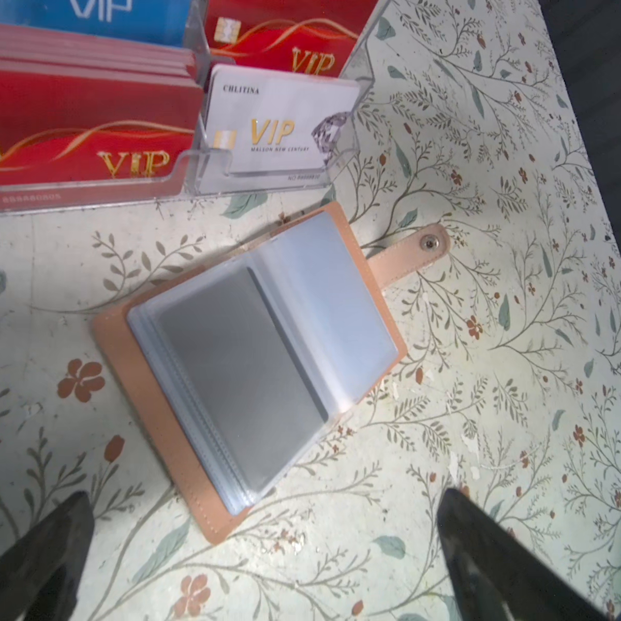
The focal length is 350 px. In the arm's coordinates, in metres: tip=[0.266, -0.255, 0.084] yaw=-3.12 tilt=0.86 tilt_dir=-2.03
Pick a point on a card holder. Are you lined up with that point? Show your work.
Card holder: at (244, 354)
Where the gripper would land if it went straight down: (188, 477)
Gap right in the image ≈ 0.022 m
Gap up in the image ≈ 0.050 m
Image right, in the arm's axes = (cos(yaw), sin(yaw)) = (cos(-3.12), sin(-3.12)) = (-1.000, -0.022)
Image up, in the arm's axes = (-sin(yaw), cos(yaw)) = (0.022, -1.000)
Move = gap right · image right + gap up · image up = 0.022 · (-1.000, -0.022) + 0.050 · (0.022, -1.000) = (-0.021, -0.050) m
Target = tip + move = (0.266, -0.255) + (-0.021, -0.050) = (0.245, -0.305) m
Length of the move = √((-0.021)² + (-0.050)²) = 0.054 m
Lined up (within 0.02 m)? 0.054 ≥ 0.02, so no
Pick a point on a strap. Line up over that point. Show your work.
Strap: at (426, 244)
Where the gripper would land if it went straight down: (188, 477)
Gap right in the image ≈ 0.140 m
Gap up in the image ≈ 0.120 m
Image right, in the arm's axes = (cos(yaw), sin(yaw)) = (cos(-3.12), sin(-3.12)) = (-1.000, -0.022)
Image up, in the arm's axes = (-sin(yaw), cos(yaw)) = (0.022, -1.000)
Move = gap right · image right + gap up · image up = 0.140 · (-1.000, -0.022) + 0.120 · (0.022, -1.000) = (-0.137, -0.123) m
Target = tip + move = (0.266, -0.255) + (-0.137, -0.123) = (0.129, -0.378) m
Length of the move = √((-0.137)² + (-0.123)²) = 0.184 m
Lined up before the move (within 0.02 m)? 0.184 ≥ 0.02, so no
